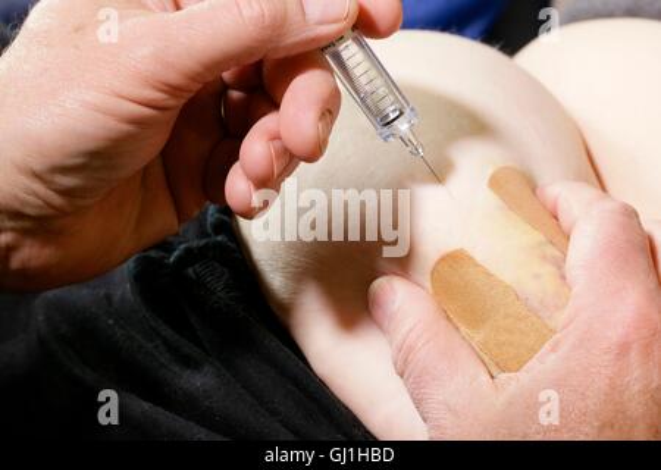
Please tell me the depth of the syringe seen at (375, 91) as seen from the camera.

38.1 cm

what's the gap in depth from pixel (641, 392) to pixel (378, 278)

5.5 cm

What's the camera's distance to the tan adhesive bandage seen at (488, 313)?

38.3 cm

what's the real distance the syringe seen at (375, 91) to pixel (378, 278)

6.8 cm

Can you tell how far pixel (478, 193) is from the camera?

40.9 cm

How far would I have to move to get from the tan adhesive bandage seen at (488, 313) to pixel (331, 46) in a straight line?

9.7 cm

